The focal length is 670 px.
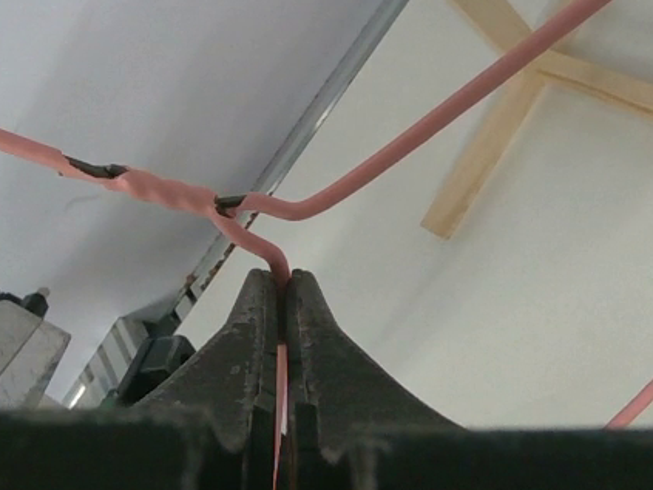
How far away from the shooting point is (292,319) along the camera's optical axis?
11.2 cm

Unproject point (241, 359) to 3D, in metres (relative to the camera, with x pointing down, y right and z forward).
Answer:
(0.016, -0.012, 0.094)

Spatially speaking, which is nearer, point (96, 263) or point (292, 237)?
point (292, 237)

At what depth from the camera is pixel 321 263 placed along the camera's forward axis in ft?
1.840

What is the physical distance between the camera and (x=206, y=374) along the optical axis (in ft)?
0.288

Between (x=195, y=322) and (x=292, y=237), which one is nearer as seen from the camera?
(x=292, y=237)

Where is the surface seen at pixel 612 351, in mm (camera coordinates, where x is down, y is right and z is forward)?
(62, 168, 406)

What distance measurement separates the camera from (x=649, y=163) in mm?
415

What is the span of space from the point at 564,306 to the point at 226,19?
0.360 metres

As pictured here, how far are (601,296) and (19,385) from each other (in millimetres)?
342

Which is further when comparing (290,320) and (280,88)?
(280,88)

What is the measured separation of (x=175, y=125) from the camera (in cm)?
60.6

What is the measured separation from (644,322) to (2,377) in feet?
1.142

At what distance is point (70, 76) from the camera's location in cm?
52.0

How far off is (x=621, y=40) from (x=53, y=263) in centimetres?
51.6

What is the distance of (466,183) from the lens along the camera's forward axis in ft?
1.555

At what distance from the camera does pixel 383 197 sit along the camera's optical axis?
0.536 metres

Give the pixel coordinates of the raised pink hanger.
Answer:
(156, 187)
